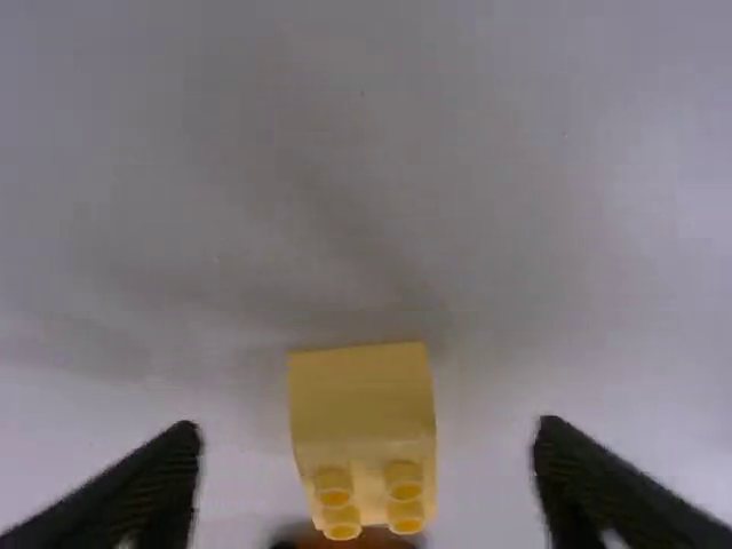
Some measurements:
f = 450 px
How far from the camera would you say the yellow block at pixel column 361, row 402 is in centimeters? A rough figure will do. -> around 9cm
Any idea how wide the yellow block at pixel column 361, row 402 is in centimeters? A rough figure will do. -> around 3cm
